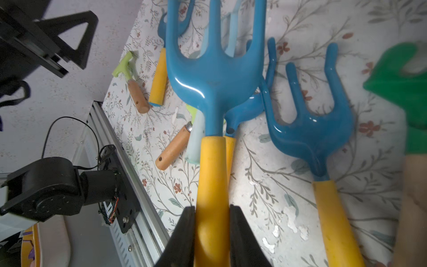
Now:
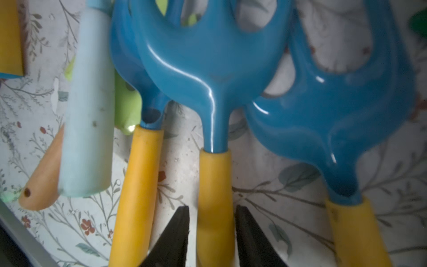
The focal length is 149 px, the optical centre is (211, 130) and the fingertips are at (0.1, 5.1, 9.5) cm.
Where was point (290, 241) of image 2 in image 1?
[297, 206]
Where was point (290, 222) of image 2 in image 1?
[298, 194]
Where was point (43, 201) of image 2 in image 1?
[164, 165]
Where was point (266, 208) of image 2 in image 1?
[283, 183]
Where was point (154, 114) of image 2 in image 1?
[231, 130]
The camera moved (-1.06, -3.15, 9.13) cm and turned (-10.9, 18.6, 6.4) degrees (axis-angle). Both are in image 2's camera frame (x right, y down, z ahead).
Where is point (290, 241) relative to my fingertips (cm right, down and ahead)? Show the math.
Same point in image 1: (297, 206)
Lens distortion: small
Corrected for the turn = (297, 206) rotated by (10.9, -18.6, -6.4) degrees = (243, 161)
Disparity in y = 161 - 241 = -80 px
Pixels from centre = 161 - 130 = 31 px
Depth = (focal length · move down - pixels from centre · move ahead) / disparity = (149 · (-3.15) - 31 · 9.13) / (-80) = (-469.35 - 283.03) / (-80) = -752.38 / (-80) = 9.4 cm
Right of the camera ≈ 5.0 cm
Down from the camera ≈ 6.5 cm
Offset = (right, down, depth) - fingertips = (5.0, 6.5, 9.4) - (0.1, 5.1, 9.5) = (4.9, 1.4, -0.1) cm
Between the fingers? maybe
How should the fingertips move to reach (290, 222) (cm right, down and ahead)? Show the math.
Same point in image 1: (298, 194)
Lens distortion: small
Corrected for the turn = (298, 194) rotated by (10.9, -18.6, -6.4) degrees = (243, 151)
Disparity in y = 151 - 222 = -71 px
Pixels from centre = 151 - 130 = 21 px
Depth = (focal length · move down - pixels from centre · move ahead) / disparity = (149 · (-3.15) - 21 · 9.13) / (-71) = (-469.35 - 191.73) / (-71) = -661.08 / (-71) = 9.3 cm
Right of the camera ≈ 4.9 cm
Down from the camera ≈ 5.4 cm
Offset = (right, down, depth) - fingertips = (4.9, 5.4, 9.3) - (0.1, 5.1, 9.5) = (4.8, 0.3, -0.2) cm
Between the fingers? maybe
